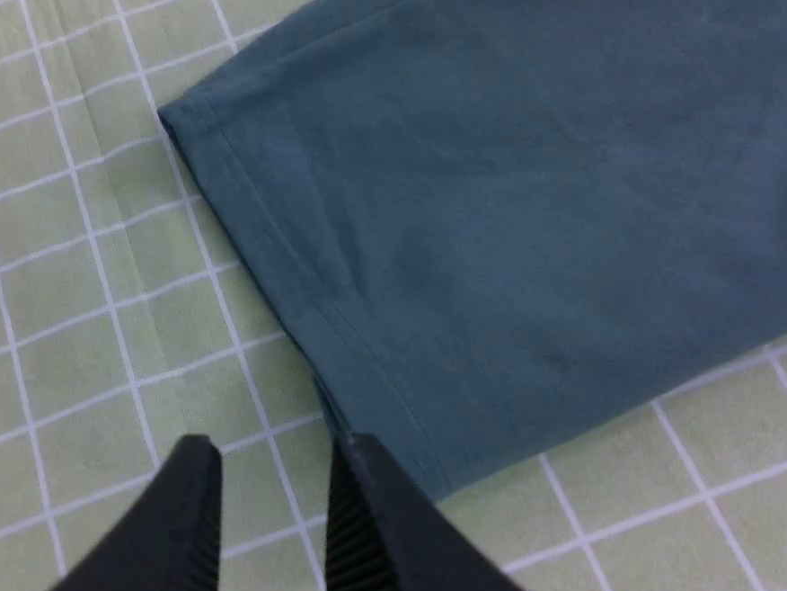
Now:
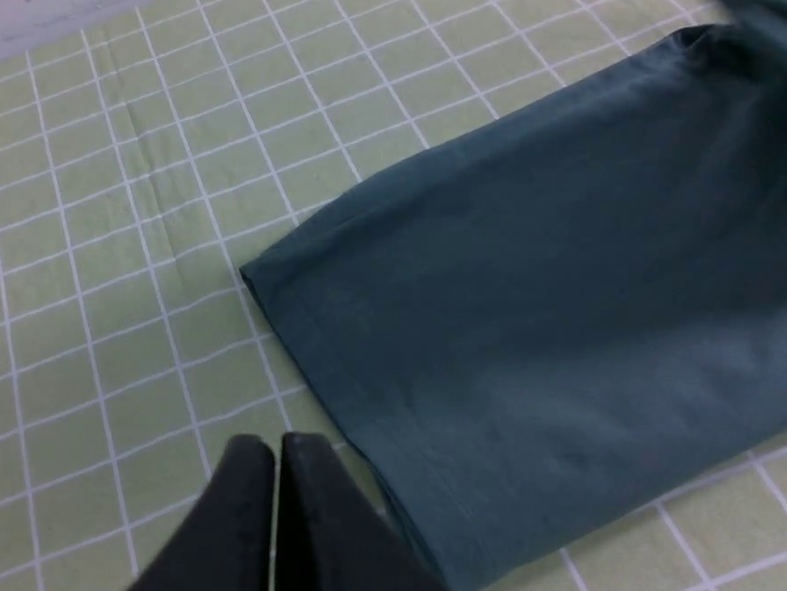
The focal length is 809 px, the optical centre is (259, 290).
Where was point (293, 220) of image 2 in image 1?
[231, 49]
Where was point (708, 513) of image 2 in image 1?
[703, 414]
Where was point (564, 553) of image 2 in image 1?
[542, 459]
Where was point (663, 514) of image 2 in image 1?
[660, 414]
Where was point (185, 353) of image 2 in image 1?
[98, 218]
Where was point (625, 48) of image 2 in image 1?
out of view
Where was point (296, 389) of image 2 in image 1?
[229, 266]
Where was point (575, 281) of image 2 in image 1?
[569, 134]
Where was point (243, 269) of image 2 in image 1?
[162, 111]
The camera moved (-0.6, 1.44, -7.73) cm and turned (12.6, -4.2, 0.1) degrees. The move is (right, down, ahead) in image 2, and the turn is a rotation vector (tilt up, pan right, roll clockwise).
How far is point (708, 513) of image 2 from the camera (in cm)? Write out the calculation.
In image 1: (703, 414)
Lens distortion: small
Without the rotation = (703, 414) rotated by (-12.6, 4.2, -0.1) degrees = (816, 615)
Shift in x = 816 − 708 = 108 px
Pixels from centre = 816 − 259 = 557 px
Depth = (focal length × move right − pixels from centre × move ahead) / shift = (809 × (-0.6) − 557 × (-7.73)) / 108 = (-485.4 − (-4305.61)) / 108 = 3820.21 / 108 = 35.4 cm
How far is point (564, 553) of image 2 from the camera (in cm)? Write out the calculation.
In image 1: (542, 459)
Lens distortion: small
Without the rotation = (542, 459) rotated by (-12.6, 4.2, -0.1) degrees = (636, 665)
Shift in y = 665 − 553 = 112 px
Pixels from centre = 665 − 290 = 375 px
Depth = (focal length × move down − pixels from centre × move ahead) / shift = (809 × 1.44 − 375 × (-7.73)) / 112 = (1164.96 − (-2898.75)) / 112 = 4063.71 / 112 = 36.3 cm
